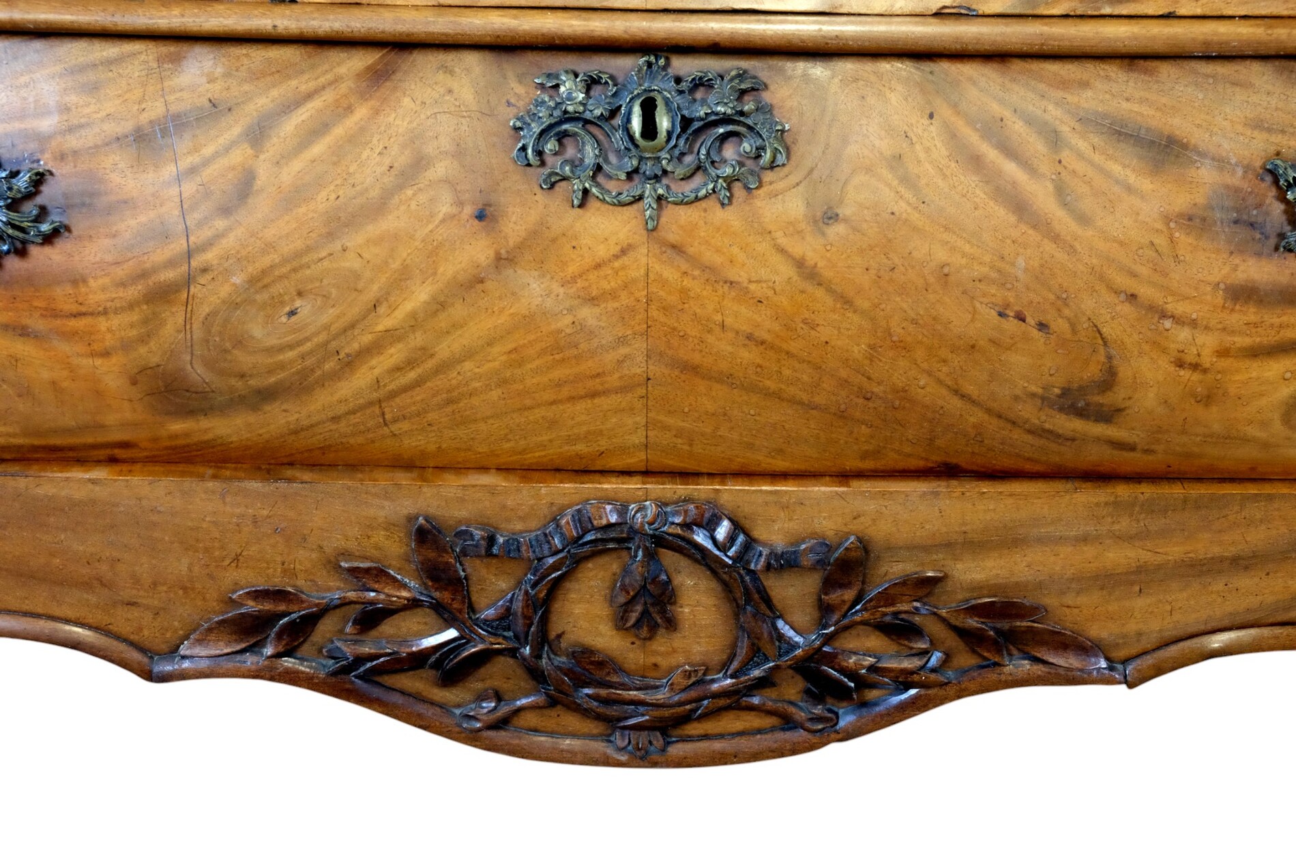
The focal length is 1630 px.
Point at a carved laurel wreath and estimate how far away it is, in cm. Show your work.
Position in the image: (644, 613)
Edge pixels: (204, 626), (1104, 658)
Size in pixels = sqrt((1104 - 204)^2 + (658 - 626)^2) = 901 px
Actual size: about 44.0 cm
Depth = focal length * actual size / size in pixels = 1630 * 44.0 / 901 = 79.6 cm
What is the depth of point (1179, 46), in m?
0.707
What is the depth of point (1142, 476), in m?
0.774
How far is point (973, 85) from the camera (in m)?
0.716
